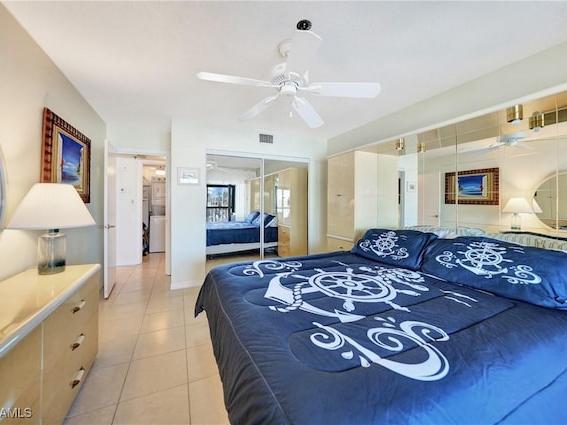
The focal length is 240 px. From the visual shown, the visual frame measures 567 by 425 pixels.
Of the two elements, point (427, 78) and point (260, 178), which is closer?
point (427, 78)

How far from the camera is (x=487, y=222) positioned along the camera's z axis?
7.21ft

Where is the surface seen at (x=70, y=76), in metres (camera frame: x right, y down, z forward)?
(-2.02, -1.29, 2.24)

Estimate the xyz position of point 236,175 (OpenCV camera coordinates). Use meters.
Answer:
(-0.85, -0.67, 4.27)

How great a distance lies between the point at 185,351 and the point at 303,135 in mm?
3534

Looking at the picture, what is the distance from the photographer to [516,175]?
6.62 ft

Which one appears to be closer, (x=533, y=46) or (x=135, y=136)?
(x=533, y=46)

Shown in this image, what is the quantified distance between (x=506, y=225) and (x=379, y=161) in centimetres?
159

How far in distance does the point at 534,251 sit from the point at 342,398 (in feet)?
5.87

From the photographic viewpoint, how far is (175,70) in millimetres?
2139

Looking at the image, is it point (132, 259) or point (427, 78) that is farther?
point (132, 259)

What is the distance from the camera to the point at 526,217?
1.97 meters

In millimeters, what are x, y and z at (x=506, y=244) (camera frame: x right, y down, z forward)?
(1677, 241, 1792)

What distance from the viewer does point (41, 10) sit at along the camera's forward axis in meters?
1.47

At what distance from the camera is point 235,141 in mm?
3759

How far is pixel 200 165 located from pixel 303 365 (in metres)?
3.23

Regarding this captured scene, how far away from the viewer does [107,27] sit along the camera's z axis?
1.62 m

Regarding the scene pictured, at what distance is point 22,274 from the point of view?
1577 millimetres

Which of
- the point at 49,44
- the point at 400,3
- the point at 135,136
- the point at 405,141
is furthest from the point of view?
the point at 135,136

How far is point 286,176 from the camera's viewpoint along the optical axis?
4.44 m

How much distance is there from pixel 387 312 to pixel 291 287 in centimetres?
63

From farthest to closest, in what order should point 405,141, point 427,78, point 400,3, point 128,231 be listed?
point 128,231 > point 405,141 > point 427,78 > point 400,3

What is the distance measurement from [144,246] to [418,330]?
6.15 metres
